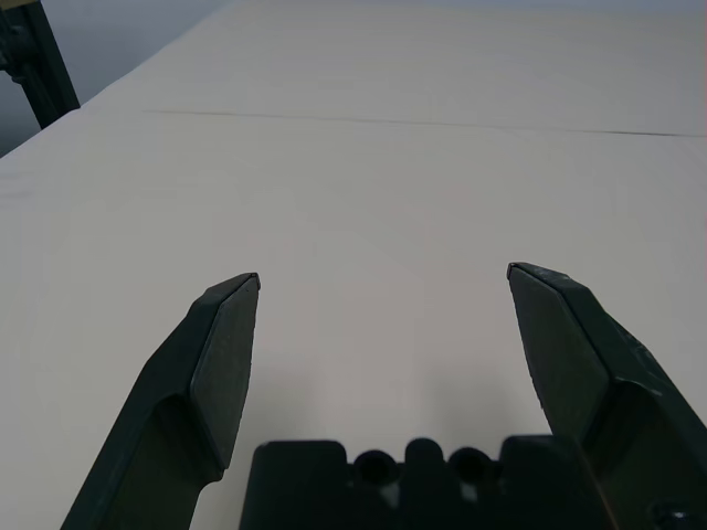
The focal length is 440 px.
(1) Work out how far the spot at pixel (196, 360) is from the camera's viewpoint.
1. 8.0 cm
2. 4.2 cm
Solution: 1. 8.0 cm
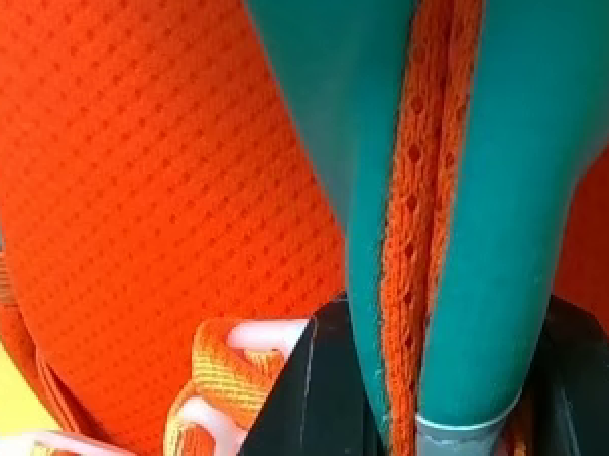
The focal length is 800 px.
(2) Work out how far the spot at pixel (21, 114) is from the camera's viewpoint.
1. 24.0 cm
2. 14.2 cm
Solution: 2. 14.2 cm
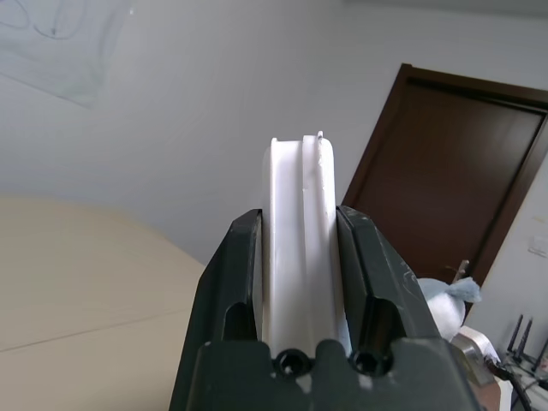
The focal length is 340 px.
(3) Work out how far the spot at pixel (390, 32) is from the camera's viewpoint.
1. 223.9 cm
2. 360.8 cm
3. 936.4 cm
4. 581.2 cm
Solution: 1. 223.9 cm
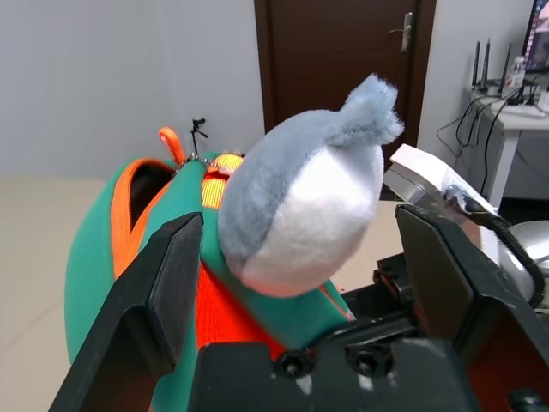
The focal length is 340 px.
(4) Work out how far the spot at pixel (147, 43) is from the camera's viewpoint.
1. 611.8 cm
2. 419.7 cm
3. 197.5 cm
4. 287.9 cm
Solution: 3. 197.5 cm
